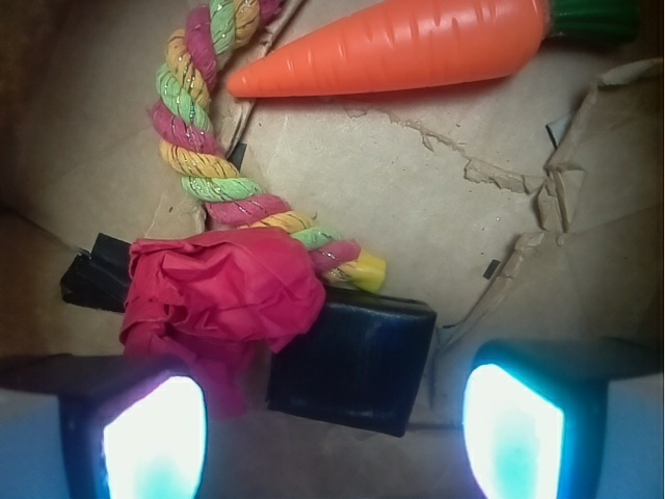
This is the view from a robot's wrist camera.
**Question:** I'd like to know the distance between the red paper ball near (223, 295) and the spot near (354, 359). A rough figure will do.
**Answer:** around 5 centimeters

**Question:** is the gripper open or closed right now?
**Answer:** The gripper is open, with a wide gap between its two fingers.

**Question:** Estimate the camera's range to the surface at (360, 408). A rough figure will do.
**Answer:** around 11 centimeters

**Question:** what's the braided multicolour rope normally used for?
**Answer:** It looks like a rope toy, normally used for a pet to chew or tug on.

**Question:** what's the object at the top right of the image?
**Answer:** an orange plastic toy carrot

